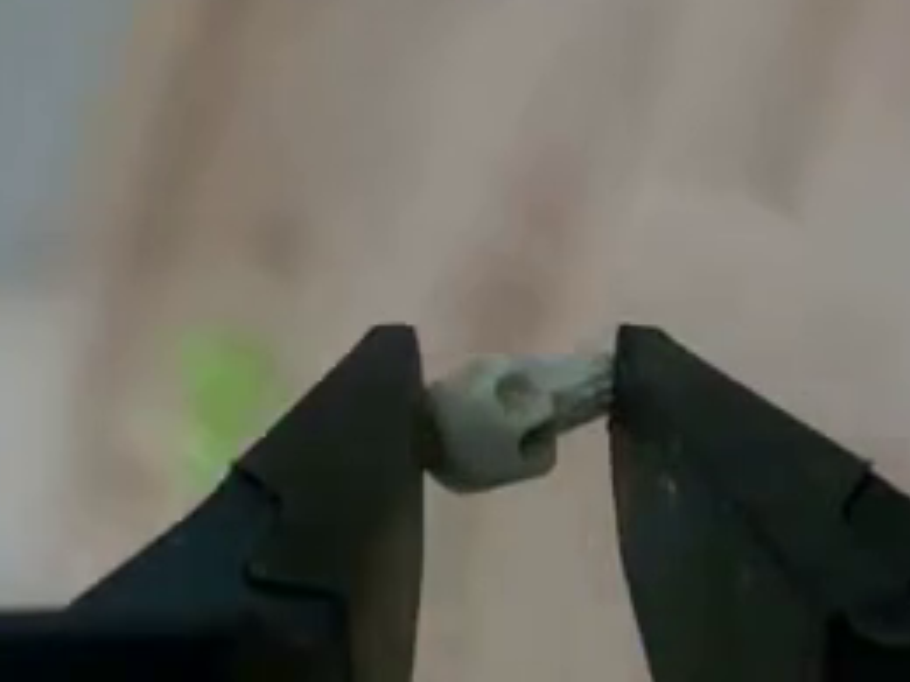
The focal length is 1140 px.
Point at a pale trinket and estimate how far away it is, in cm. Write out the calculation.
Location: (498, 414)
Edge pixels: (516, 359), (523, 481)
Apparent size = sqrt((523 - 516)^2 + (481 - 359)^2) = 122 px
True size ≈ 1.2 cm
Distance = focal length * true size / apparent size = 1140 * 1.2 / 122 = 11.2 cm
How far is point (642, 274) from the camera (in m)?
0.275
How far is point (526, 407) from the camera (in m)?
0.110
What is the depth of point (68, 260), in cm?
33.0
